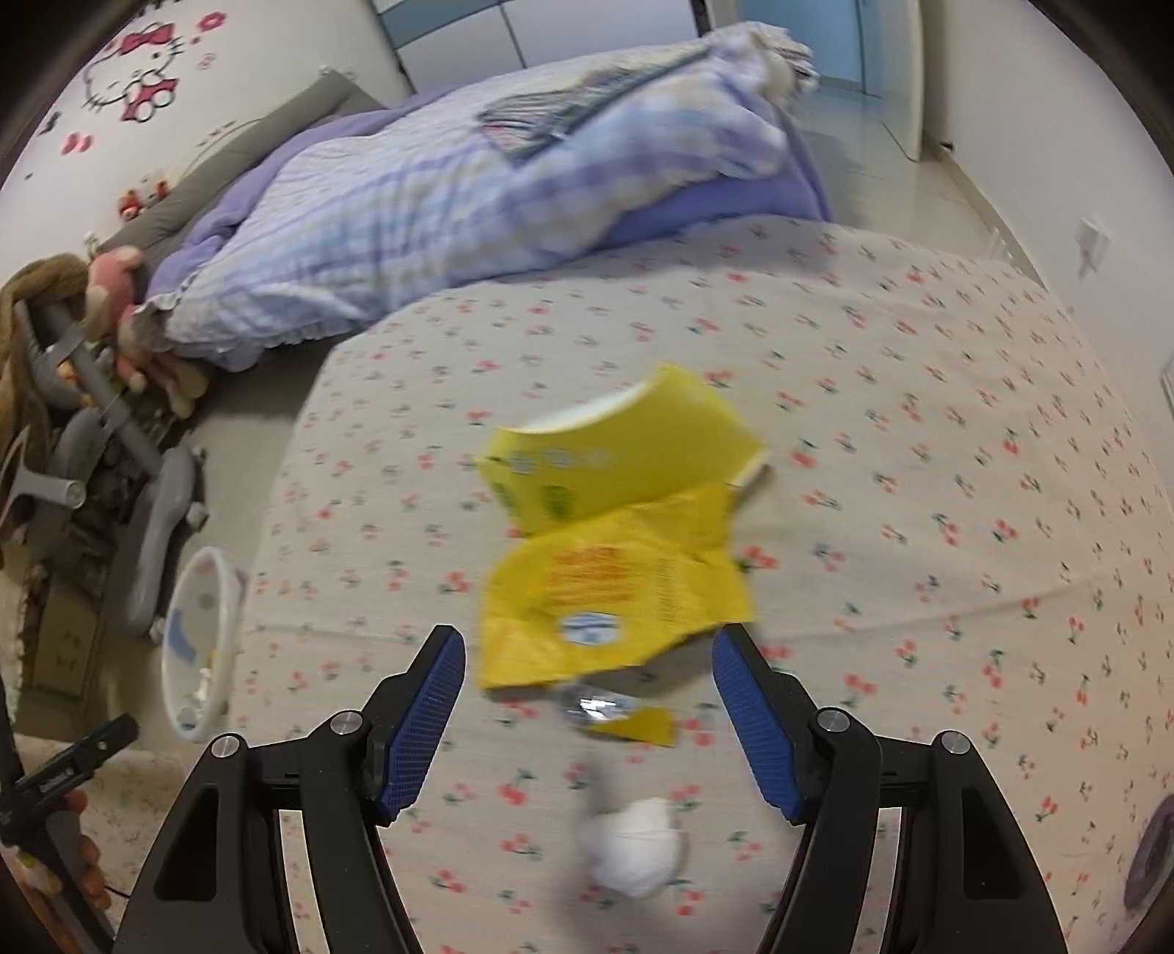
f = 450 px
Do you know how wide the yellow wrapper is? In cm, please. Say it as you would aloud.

Six centimetres

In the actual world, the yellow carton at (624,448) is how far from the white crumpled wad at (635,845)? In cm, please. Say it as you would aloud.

Fifteen centimetres

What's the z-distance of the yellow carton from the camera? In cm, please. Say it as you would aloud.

Seventeen centimetres

